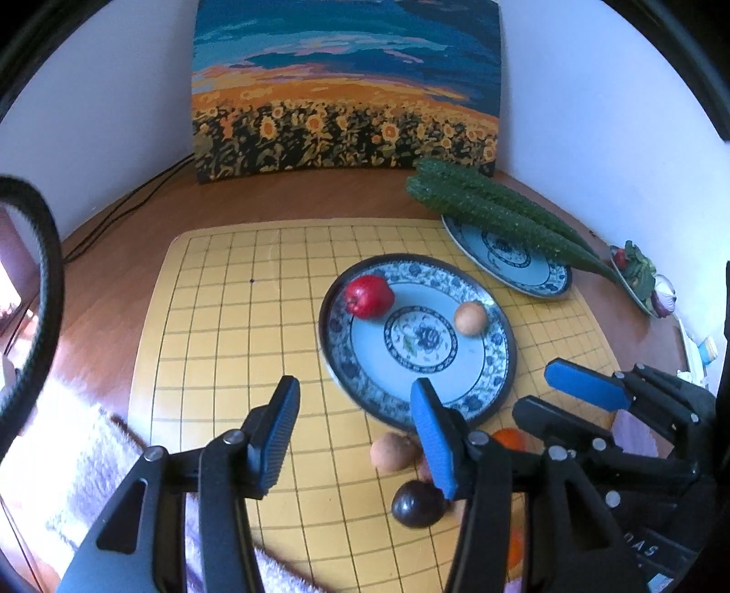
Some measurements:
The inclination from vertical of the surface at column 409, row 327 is 88 degrees.
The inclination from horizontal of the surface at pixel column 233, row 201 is 0 degrees.
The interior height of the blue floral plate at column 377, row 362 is 1.2 cm.
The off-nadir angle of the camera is 41 degrees.
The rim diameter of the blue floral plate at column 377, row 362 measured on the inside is 13.8 cm.
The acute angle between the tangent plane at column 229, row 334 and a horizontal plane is 1 degree.
